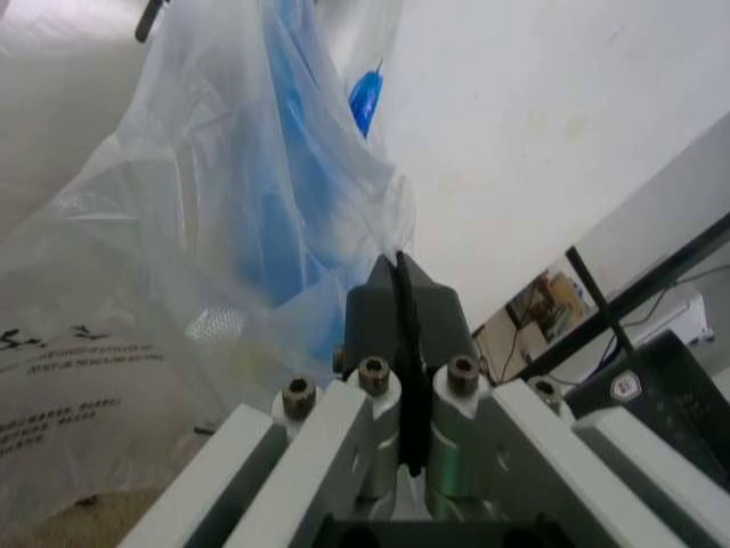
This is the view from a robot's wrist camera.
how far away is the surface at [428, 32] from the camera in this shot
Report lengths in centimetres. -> Around 32.6 cm
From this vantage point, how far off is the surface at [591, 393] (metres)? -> Around 0.675 m
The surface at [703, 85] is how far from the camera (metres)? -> Around 0.466 m
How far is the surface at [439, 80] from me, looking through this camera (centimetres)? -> Around 35.6 cm
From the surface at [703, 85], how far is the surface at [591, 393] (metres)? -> Around 0.401 m
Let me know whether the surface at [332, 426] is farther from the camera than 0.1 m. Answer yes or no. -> No
